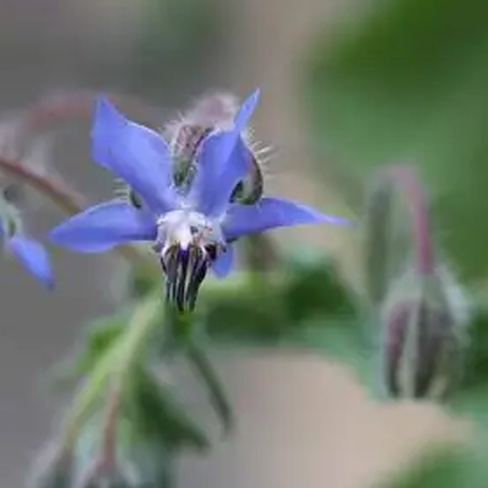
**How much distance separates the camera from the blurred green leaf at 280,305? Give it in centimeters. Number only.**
23.0

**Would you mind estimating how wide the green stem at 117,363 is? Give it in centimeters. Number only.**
0.3

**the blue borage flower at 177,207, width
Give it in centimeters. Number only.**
2.2

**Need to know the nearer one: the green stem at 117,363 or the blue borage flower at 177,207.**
blue borage flower

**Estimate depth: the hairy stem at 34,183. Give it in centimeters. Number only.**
19.6

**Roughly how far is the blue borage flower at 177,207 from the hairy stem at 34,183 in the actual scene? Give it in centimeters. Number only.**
2.2

